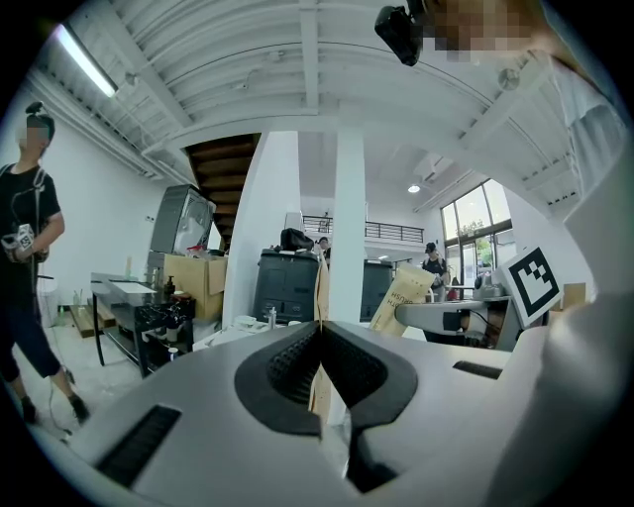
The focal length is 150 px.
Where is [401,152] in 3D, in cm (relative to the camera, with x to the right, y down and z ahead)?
(303.0, -354.3, 448.3)

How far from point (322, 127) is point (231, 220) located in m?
2.546

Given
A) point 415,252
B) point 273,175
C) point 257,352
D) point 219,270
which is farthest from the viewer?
point 415,252

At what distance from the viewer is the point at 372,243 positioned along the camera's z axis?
22.135 feet

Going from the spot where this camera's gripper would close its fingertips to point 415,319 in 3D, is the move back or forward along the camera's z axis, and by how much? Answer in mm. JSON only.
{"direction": "forward", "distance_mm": 42}

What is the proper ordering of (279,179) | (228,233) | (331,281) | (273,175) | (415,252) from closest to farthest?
(331,281), (273,175), (279,179), (228,233), (415,252)

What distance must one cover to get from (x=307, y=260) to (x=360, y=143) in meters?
1.162

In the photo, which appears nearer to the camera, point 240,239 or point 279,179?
point 240,239

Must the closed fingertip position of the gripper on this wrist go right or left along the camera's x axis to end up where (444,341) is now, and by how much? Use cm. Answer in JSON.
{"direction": "right", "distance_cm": 14.1}

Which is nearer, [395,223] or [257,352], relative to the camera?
[257,352]

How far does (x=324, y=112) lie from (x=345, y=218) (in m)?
1.209

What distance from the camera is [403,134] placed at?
1.335 metres

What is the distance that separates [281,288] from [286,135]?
245.9 cm

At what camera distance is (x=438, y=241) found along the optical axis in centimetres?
624.8

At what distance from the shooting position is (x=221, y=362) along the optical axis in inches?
1.91

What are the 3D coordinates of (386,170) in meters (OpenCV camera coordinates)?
(2.833, -3.292, 5.482)

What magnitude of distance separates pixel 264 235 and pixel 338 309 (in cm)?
128.9

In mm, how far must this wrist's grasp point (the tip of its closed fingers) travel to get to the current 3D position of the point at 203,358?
86

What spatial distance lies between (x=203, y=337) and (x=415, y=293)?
179.8 cm

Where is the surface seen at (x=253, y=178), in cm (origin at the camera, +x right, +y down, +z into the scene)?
(-65.6, -71.2, 134.2)

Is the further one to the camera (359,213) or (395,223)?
(395,223)

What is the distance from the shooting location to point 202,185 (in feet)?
7.150

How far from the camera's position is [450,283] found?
5.313 metres

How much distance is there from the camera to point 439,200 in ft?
18.720

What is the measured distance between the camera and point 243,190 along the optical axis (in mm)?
1319

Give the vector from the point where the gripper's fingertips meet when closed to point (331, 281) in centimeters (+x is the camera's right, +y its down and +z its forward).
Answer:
(7.2, 15.0, 82.1)

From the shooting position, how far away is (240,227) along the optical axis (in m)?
1.253
